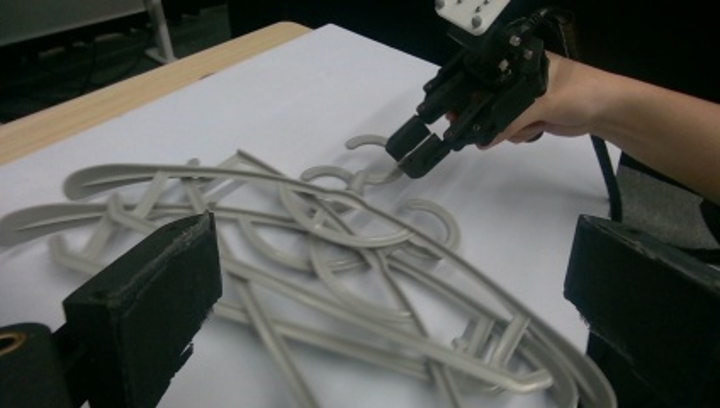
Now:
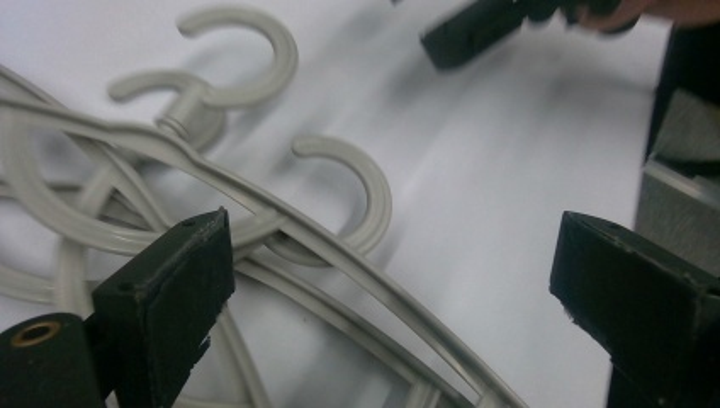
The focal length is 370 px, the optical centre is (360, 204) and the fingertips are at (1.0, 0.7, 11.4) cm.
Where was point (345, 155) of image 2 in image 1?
[434, 209]
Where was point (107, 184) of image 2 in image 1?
[322, 216]
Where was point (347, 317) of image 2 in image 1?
[444, 283]
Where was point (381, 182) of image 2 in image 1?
[454, 223]
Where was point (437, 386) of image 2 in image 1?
[491, 317]
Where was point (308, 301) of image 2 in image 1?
[423, 277]
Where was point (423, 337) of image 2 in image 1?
[486, 290]
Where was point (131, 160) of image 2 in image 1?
[333, 206]
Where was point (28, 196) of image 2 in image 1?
[297, 215]
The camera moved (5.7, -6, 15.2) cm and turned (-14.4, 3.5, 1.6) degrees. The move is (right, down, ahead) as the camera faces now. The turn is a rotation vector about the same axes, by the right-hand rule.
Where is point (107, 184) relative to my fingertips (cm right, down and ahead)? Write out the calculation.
In image 1: (322, 216)
Lens distortion: small
Corrected for the turn = (322, 216) rotated by (14.4, -3.5, -1.6) degrees = (297, 123)
Shift in x = 297 - 107 = 190 px
Pixels from centre = 297 - 360 = -63 px
Depth = (focal length * move right - pixels from centre * move ahead) / shift = (370 * 5.7 - (-63) * 15.2) / 190 = (2109 - (-957.6)) / 190 = 3066.6 / 190 = 16.1 cm
Right of the camera = (x - centre x) * depth / focal length = (107 - 360) * 16.1 / 370 = -11.0 cm
Down from the camera = (y - centre y) * depth / focal length = (184 - 204) * 16.1 / 370 = -0.9 cm
Offset = (right, down, depth) - fingertips = (-11.0, -0.9, 16.1) - (1.0, 0.7, 11.4) = (-12.0, -1.6, 4.7) cm
Would closing now pinch that exact spot? no
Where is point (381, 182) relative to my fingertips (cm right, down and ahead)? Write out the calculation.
In image 1: (454, 223)
Lens distortion: small
Corrected for the turn = (454, 223) rotated by (14.4, -3.5, -1.6) degrees = (431, 127)
Shift in y = 127 - 182 = -55 px
Pixels from centre = 127 - 204 = -77 px
Depth = (focal length * move down - pixels from centre * move ahead) / shift = (370 * (-6) - (-77) * 15.2) / (-55) = (-2220 - (-1170.4)) / (-55) = -1049.6 / (-55) = 19.1 cm
Right of the camera = (x - centre x) * depth / focal length = (381 - 360) * 19.1 / 370 = 1.1 cm
Down from the camera = (y - centre y) * depth / focal length = (182 - 204) * 19.1 / 370 = -1.1 cm
Offset = (right, down, depth) - fingertips = (1.1, -1.1, 19.1) - (1.0, 0.7, 11.4) = (0.1, -1.8, 7.7) cm
Would closing now pinch that exact spot? no
